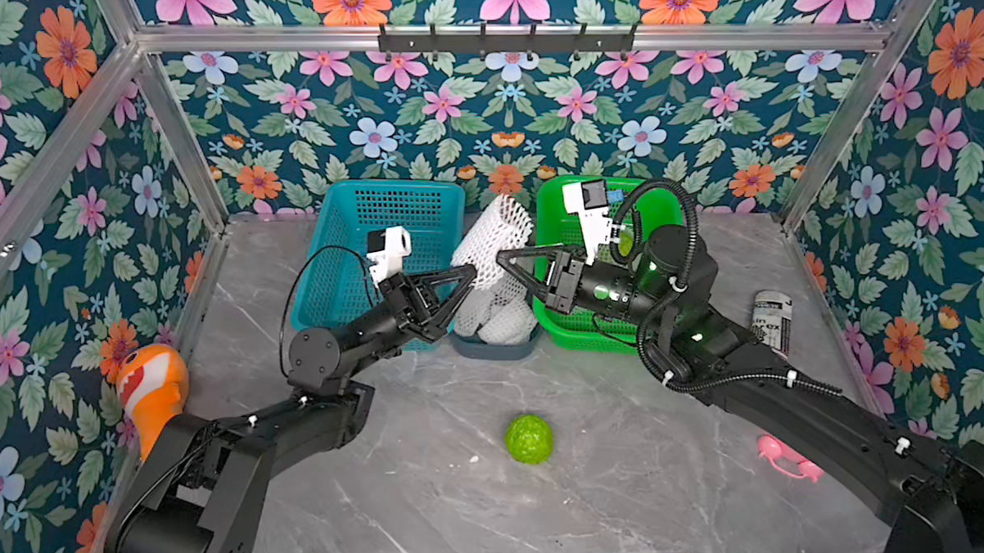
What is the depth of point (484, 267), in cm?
69.0
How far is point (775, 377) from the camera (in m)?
0.529
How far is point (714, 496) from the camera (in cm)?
87.3
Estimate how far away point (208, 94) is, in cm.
104.3
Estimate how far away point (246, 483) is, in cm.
46.4
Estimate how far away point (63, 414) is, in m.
0.826
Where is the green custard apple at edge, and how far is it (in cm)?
(530, 439), 87.0 cm
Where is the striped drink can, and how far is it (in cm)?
(774, 308), 104.1 cm
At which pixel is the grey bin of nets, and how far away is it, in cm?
(471, 348), 102.3 cm
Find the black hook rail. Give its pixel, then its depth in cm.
(619, 41), 93.6 cm
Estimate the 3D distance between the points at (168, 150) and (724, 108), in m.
1.007
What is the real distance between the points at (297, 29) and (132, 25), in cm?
24.8
